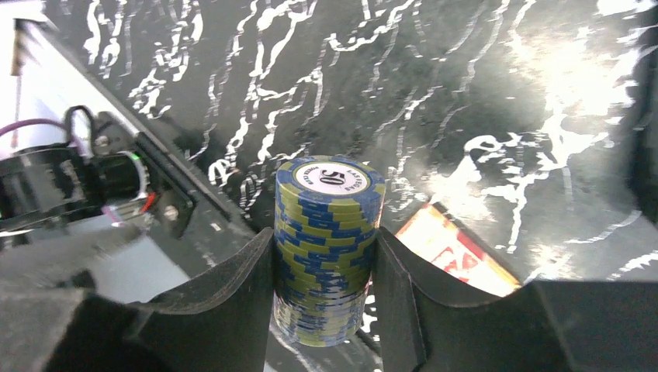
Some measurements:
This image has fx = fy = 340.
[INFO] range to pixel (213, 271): 9 cm
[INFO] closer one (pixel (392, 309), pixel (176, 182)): Pixel (392, 309)
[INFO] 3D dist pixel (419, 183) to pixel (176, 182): 30 cm
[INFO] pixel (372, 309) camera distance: 32 cm
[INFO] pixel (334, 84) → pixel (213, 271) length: 23 cm
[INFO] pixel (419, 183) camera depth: 27 cm
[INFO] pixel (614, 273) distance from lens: 22 cm
